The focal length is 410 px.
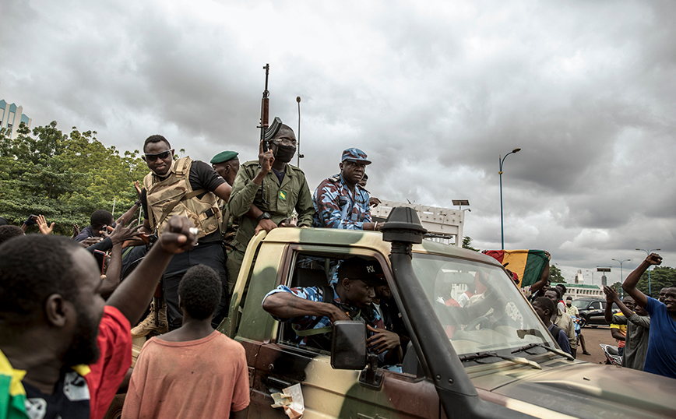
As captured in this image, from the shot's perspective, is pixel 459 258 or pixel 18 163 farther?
pixel 18 163

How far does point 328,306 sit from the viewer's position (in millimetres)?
2318

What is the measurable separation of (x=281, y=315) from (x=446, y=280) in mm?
960

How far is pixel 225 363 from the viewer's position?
193 centimetres

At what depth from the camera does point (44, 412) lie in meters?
1.01

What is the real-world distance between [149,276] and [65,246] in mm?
355

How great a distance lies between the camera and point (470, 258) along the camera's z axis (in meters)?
2.69

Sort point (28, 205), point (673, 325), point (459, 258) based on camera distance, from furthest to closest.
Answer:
point (28, 205) > point (673, 325) > point (459, 258)

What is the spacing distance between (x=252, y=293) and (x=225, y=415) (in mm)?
794

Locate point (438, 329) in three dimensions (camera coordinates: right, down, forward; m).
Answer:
(0.43, 0.52, 1.76)

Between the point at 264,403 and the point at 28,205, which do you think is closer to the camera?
the point at 264,403

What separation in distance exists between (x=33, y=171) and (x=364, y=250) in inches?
1086

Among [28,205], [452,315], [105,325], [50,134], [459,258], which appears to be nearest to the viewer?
[105,325]

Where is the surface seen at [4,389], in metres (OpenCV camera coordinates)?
(-0.75, 0.41, 0.93)

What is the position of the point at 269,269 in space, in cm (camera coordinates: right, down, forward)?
(-43, 38, 258)

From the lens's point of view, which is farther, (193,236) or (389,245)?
(389,245)

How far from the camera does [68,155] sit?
28547mm

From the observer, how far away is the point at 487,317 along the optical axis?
235cm

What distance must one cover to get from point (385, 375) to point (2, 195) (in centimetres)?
2838

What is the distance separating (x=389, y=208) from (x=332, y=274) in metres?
30.2

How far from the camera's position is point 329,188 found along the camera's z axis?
4176 mm

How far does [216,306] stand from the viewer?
82.1 inches

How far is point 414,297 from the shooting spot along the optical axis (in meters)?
1.84
